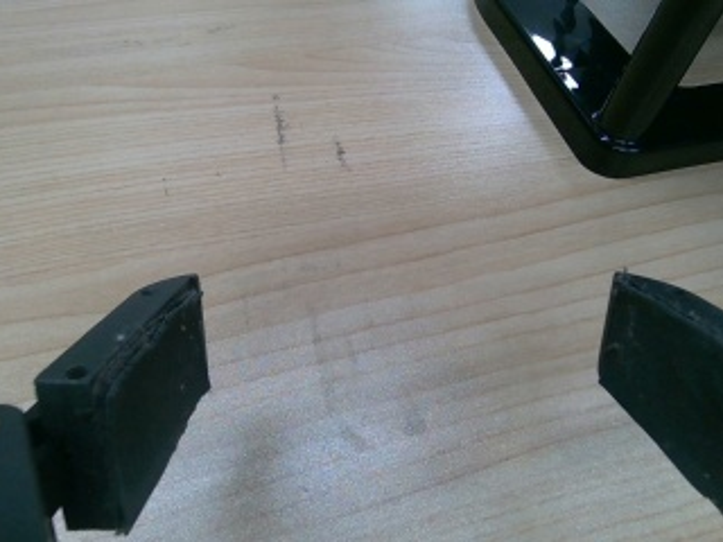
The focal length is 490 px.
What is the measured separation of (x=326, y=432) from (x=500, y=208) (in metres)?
0.09

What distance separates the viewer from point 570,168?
17.9 centimetres

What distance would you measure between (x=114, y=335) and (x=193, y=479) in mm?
62

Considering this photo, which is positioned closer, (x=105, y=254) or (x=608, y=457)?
(x=608, y=457)

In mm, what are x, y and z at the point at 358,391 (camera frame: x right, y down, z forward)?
(-1, 32, 130)

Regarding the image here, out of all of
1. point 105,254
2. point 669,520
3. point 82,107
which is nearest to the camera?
point 669,520

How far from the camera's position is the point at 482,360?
136mm

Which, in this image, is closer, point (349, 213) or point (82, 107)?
point (349, 213)

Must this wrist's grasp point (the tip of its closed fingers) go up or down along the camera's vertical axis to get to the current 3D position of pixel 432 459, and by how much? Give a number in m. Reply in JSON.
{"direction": "down", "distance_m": 0.040}

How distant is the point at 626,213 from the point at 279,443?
13.6 cm

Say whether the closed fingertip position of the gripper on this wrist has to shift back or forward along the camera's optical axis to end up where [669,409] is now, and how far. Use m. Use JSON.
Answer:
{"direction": "back", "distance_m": 0.033}

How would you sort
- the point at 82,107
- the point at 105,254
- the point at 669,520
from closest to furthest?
the point at 669,520 < the point at 105,254 < the point at 82,107

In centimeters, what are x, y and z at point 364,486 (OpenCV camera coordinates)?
(0.1, 5.2, 11.8)

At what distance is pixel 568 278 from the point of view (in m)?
0.15

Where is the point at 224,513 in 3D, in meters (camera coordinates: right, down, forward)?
(-0.032, 0.057, 0.113)

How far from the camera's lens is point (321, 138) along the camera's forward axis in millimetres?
184

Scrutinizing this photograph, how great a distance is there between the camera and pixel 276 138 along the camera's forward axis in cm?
18.3

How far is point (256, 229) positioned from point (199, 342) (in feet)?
0.24

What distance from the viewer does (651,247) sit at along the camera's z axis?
16.0 centimetres

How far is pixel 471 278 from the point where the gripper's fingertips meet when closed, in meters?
0.05

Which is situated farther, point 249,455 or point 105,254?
point 105,254

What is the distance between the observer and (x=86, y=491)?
64 millimetres

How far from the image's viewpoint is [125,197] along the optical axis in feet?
0.54

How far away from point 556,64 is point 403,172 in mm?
79

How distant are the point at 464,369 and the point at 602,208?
0.08m

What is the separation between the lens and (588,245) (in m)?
0.16

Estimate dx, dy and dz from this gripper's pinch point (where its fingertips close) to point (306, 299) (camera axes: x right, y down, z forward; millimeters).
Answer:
(-24, 2, 33)
